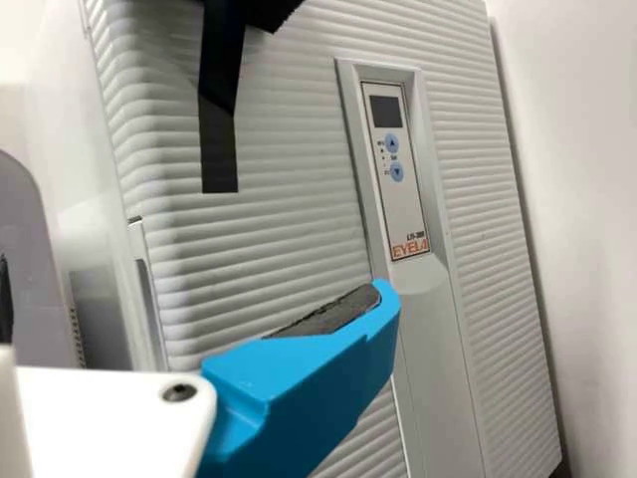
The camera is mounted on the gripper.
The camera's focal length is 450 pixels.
* **real distance point <401, 98> to point <166, 174>:** 0.13 m
* **point <510, 390> camera range:** 0.26 m
* **farthest of point <514, 221> and point <167, 145>:** point <514, 221>
* **straight-line distance point <239, 89> to point <510, 390>:** 0.22 m
* **true distance point <514, 221> to point <167, 145>:** 0.21 m
